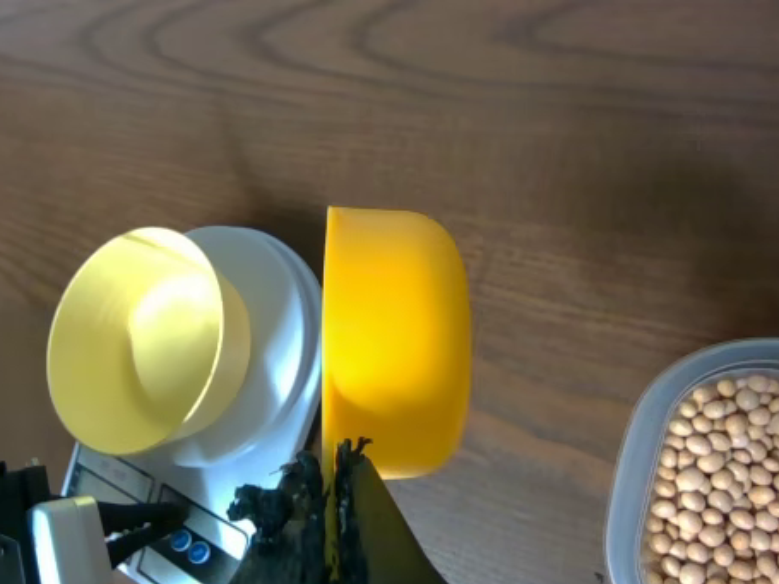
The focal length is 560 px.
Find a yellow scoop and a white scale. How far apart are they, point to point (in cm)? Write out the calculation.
Yellow scoop: at (396, 302), depth: about 11.0 cm
White scale: at (190, 471), depth: about 32.0 cm
Offset across the image: about 13.0 cm
Depth offset = 32.0 - 11.0 = 21.0 cm
Straight-line distance = sqrt(offset across the image^2 + depth offset^2) = sqrt(13.0^2 + 21.0^2) = 24.7 cm
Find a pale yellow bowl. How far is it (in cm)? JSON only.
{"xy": [149, 336], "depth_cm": 33.3}
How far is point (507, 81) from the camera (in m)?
0.321
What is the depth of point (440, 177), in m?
0.324
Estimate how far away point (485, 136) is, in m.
0.319
